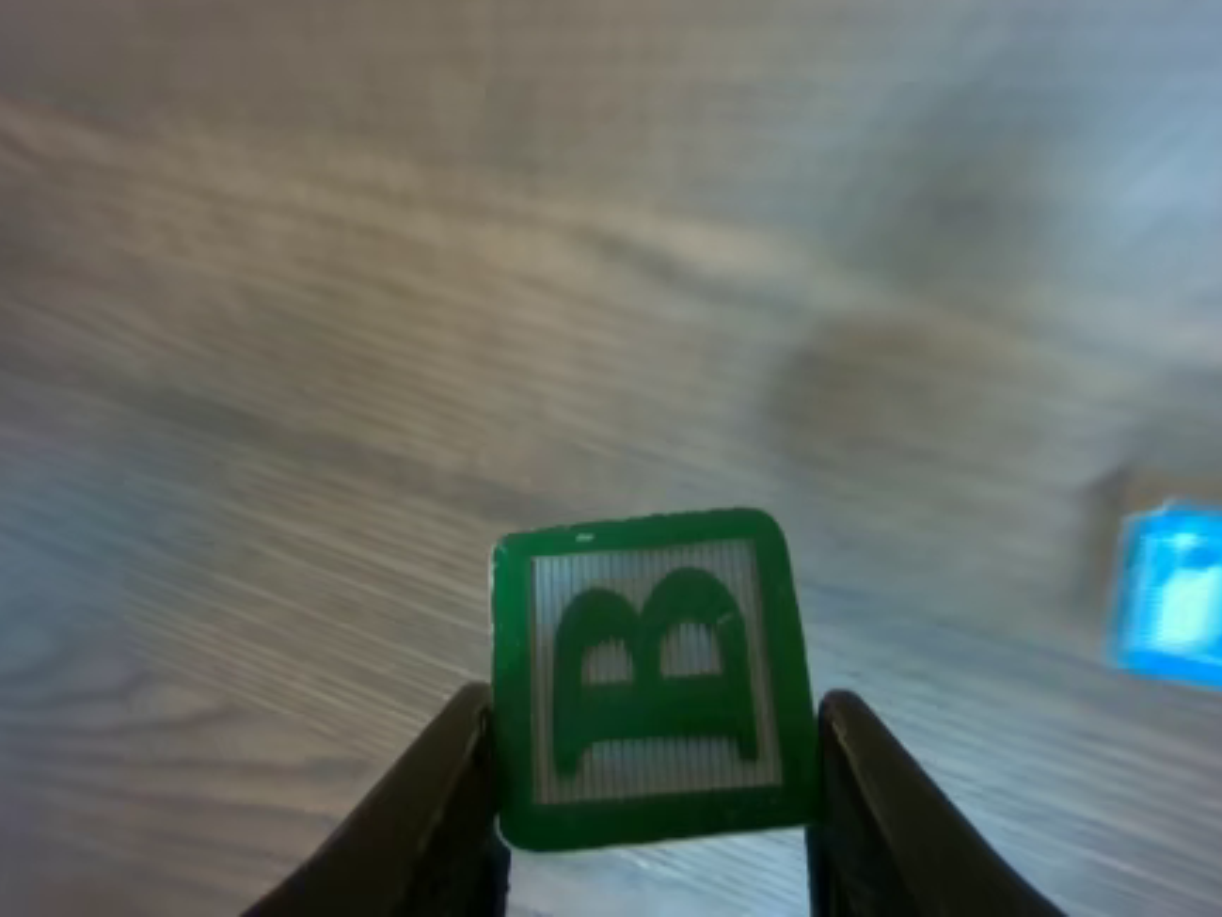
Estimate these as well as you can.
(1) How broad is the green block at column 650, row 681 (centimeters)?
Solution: 2.9 cm
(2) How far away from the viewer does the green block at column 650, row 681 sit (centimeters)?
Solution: 8.6 cm
